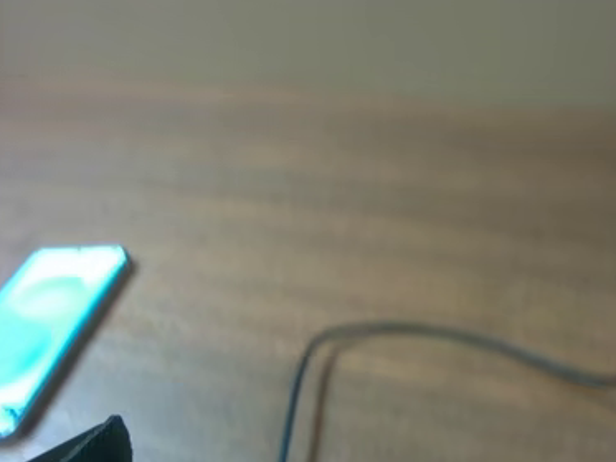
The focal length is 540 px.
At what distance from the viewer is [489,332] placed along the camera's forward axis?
291mm

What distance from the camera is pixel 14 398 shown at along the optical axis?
0.954 ft

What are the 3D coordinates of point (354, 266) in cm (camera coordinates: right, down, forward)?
(3.2, 2.4, 35.5)

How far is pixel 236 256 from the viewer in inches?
14.95

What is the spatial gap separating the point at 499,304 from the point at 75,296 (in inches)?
10.21

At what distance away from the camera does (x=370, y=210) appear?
1.340 feet

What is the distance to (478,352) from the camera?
28.0cm

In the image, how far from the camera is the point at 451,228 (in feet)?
1.239

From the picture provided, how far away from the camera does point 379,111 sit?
56.4 cm

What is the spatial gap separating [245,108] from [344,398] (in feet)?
1.350

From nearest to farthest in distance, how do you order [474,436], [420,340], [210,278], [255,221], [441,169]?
[474,436], [420,340], [210,278], [255,221], [441,169]

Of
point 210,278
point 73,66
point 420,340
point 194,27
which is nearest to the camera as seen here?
point 420,340

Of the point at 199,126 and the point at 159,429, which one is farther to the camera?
the point at 199,126

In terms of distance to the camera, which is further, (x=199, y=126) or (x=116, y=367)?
(x=199, y=126)

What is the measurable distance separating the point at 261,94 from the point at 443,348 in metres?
0.432

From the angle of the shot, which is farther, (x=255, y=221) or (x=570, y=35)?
(x=570, y=35)

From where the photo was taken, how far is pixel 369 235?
38.2 centimetres

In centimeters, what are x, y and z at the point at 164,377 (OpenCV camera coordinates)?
(-7.5, 7.9, 29.7)

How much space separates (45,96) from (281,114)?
312 millimetres

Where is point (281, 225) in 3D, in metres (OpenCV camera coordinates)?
(-0.018, -0.004, 0.407)

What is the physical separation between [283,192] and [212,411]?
214 millimetres

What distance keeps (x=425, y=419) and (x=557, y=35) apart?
16.33 inches

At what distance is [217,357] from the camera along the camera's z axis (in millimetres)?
305
